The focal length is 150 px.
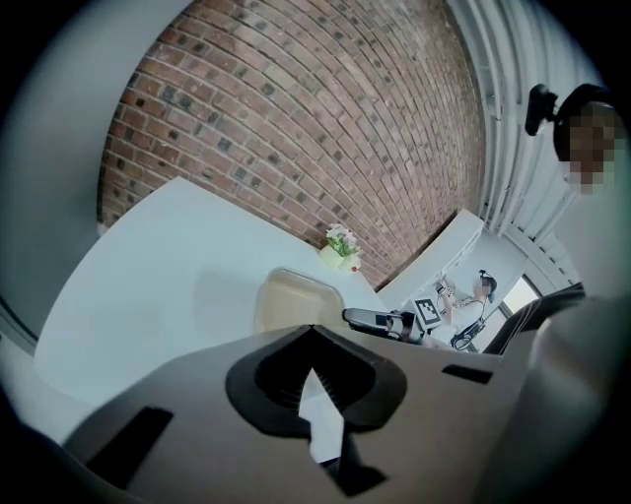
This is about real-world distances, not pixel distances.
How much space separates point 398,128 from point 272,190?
0.659 meters

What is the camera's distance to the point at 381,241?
3.342 ft

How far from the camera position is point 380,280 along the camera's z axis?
4.715ft

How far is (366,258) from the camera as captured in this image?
1.087m

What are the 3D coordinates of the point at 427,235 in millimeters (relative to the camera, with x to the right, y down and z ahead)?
(1105, -158, 1240)

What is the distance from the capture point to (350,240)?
70.9cm

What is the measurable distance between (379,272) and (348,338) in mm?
1364

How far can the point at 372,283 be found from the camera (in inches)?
56.06

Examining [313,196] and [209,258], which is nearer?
[209,258]

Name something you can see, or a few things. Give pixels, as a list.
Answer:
- container [296,301]

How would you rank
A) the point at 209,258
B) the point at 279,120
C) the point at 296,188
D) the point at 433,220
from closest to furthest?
the point at 209,258, the point at 279,120, the point at 296,188, the point at 433,220

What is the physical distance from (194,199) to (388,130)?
820 millimetres

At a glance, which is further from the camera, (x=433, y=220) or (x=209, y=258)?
(x=433, y=220)

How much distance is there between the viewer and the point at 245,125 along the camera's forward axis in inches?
14.62

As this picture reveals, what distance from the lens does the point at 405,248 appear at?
1228 mm

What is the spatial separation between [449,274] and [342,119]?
70.11 inches

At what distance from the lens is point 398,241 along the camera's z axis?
1110 millimetres

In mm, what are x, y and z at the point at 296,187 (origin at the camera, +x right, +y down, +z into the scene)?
(-73, -266, 579)
